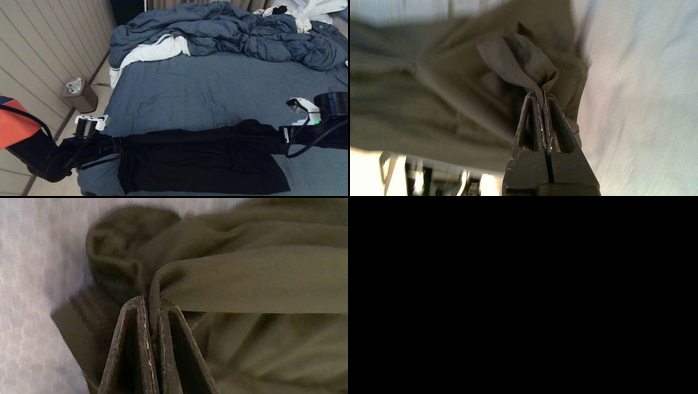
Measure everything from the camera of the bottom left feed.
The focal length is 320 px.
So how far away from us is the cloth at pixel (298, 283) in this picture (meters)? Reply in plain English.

From the viewpoint of this photo, the cloth at pixel (298, 283) is 0.183 m away.

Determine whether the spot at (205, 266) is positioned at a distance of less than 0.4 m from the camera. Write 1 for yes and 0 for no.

1

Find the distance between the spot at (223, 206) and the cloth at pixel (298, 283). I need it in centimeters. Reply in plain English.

The vector from the spot at (223, 206) to the cloth at pixel (298, 283) has a length of 5.8 cm.

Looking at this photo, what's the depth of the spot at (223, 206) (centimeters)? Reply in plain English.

In this image, the depth of the spot at (223, 206) is roughly 18.3 cm.

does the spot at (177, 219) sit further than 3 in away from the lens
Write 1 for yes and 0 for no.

1

